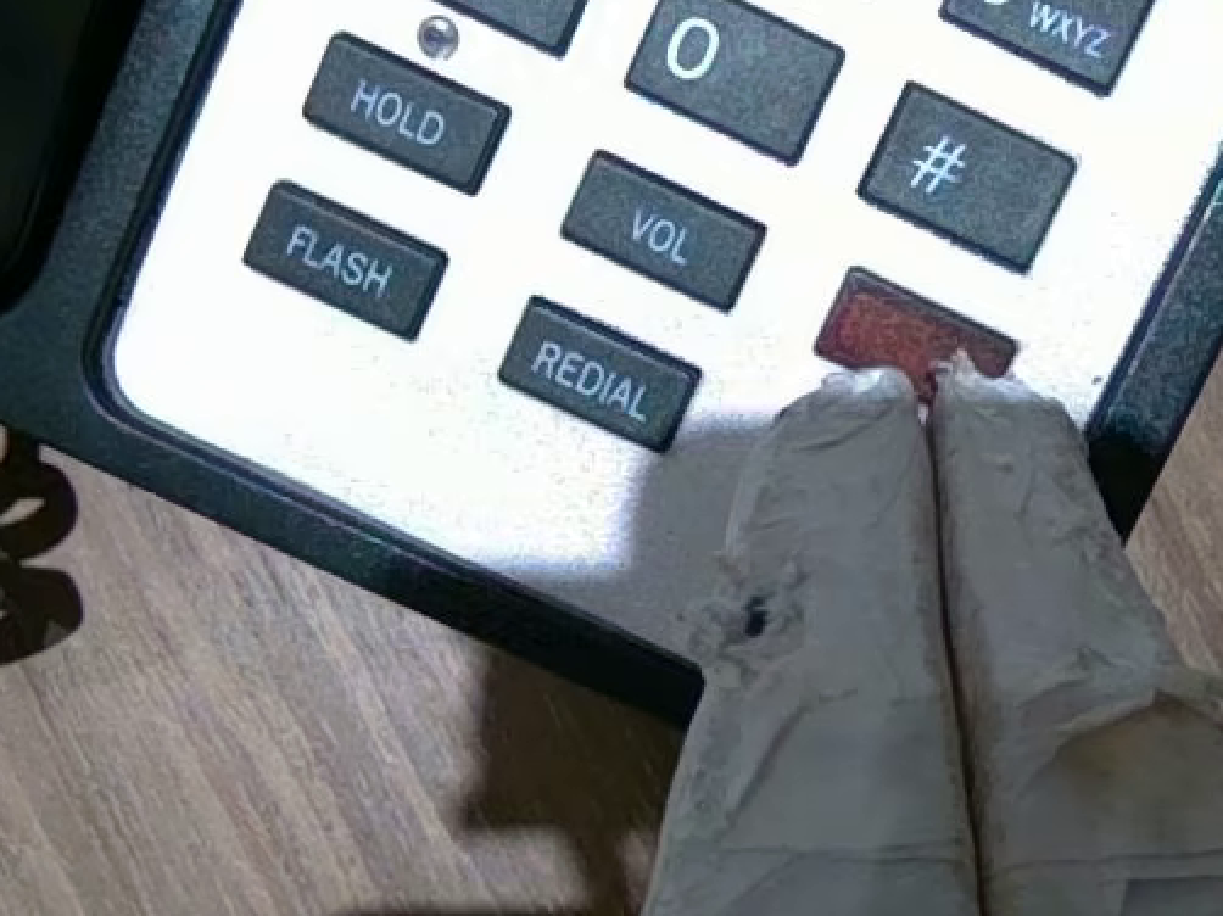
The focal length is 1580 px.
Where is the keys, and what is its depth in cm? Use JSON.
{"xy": [724, 20], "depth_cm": 12.2}
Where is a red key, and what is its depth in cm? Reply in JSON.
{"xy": [912, 325], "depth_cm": 12.7}
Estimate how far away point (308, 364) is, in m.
0.13
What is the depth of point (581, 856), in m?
0.16
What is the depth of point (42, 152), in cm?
11.7
